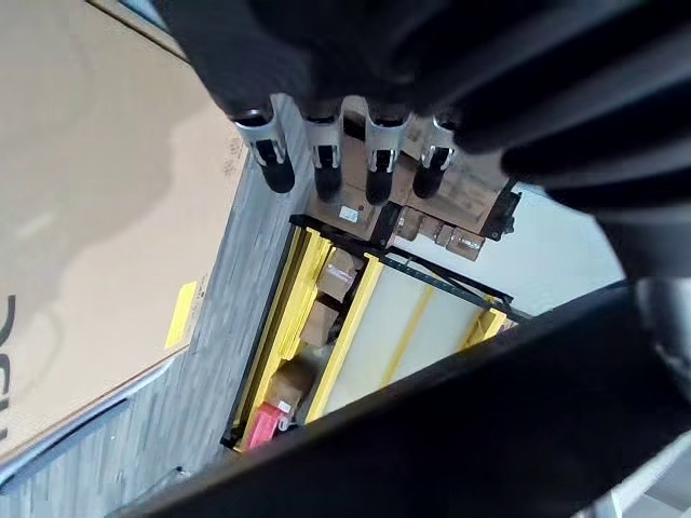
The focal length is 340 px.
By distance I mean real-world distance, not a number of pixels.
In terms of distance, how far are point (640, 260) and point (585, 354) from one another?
0.131ft

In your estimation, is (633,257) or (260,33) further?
(633,257)

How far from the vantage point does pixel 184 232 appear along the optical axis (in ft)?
1.375

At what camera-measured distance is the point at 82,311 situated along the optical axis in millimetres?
318

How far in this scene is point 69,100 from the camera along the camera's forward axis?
0.804ft

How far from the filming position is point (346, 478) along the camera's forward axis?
0.102 meters

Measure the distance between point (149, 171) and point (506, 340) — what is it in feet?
1.193

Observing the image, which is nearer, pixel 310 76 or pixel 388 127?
pixel 310 76

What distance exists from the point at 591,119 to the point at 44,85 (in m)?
0.326

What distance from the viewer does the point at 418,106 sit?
0.234ft

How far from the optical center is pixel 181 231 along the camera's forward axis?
1.365 feet

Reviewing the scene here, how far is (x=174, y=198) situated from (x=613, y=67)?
41.4cm

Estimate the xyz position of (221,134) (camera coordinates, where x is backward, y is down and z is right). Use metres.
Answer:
(-0.416, -0.185, -0.167)

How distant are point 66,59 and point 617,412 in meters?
0.378

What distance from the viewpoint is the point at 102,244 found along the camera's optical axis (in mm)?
314

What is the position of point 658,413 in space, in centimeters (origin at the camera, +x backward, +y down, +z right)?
(-11.0, 4.4, 10.1)

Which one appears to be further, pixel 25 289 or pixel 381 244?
pixel 381 244

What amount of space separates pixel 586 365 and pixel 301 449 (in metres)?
0.100

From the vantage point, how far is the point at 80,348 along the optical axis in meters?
0.334

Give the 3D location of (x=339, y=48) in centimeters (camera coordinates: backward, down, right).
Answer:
(-6.7, -4.7, -0.3)

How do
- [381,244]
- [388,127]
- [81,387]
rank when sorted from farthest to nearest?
1. [381,244]
2. [81,387]
3. [388,127]

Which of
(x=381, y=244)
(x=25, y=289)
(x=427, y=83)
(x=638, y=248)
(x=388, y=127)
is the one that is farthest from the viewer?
(x=381, y=244)

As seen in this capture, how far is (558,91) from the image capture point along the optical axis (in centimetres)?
6.3
